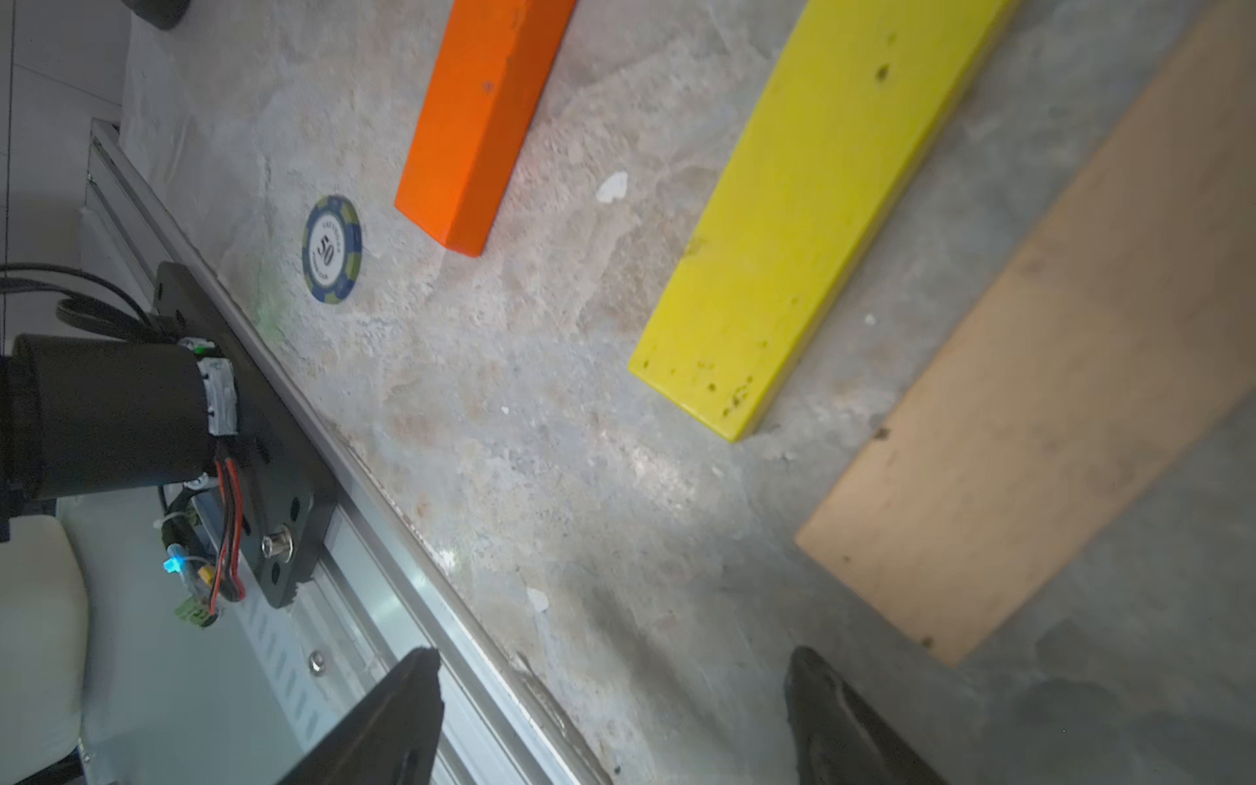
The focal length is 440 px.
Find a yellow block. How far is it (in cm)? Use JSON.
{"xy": [878, 63], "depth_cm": 7.3}
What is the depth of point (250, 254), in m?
0.228
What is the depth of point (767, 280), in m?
0.083
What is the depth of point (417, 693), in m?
0.082
